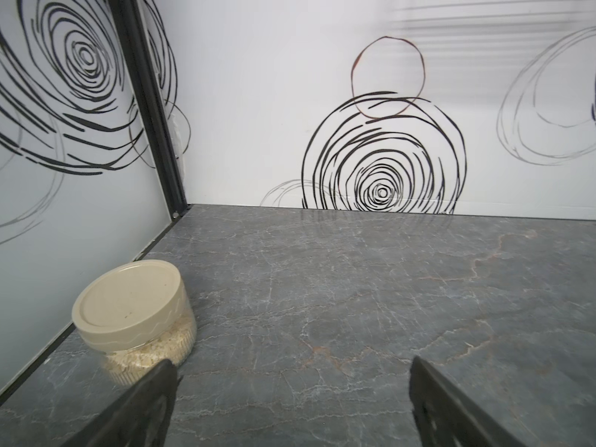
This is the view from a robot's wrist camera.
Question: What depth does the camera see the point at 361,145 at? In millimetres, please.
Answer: approximately 487 millimetres

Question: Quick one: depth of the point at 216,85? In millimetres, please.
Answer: approximately 470 millimetres

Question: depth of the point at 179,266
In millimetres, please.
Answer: approximately 351 millimetres

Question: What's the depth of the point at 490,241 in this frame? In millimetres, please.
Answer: approximately 397 millimetres

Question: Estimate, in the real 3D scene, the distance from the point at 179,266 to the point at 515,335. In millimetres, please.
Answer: approximately 405 millimetres

